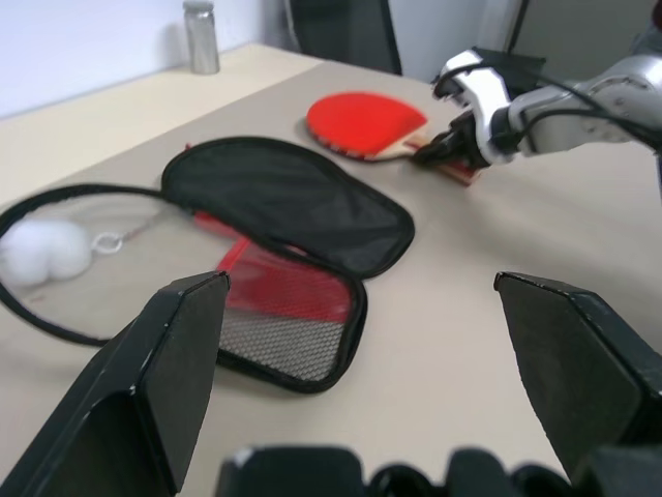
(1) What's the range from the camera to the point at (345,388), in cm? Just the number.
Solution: 27.6
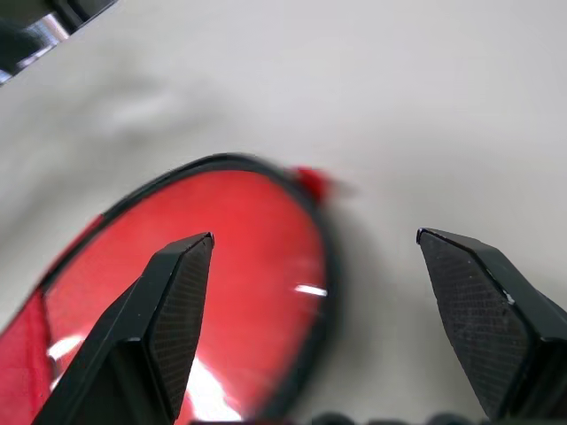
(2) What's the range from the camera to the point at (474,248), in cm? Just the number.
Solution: 7.6
